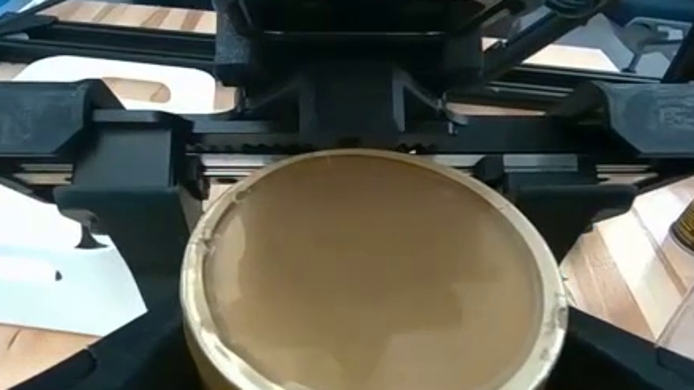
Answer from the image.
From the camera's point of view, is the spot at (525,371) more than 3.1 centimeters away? Yes.
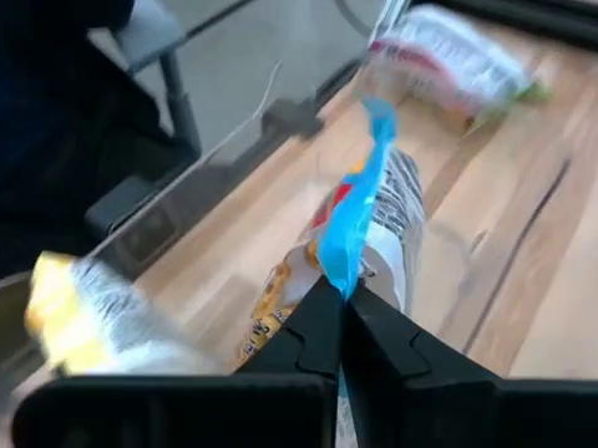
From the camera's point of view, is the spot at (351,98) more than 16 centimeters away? Yes.
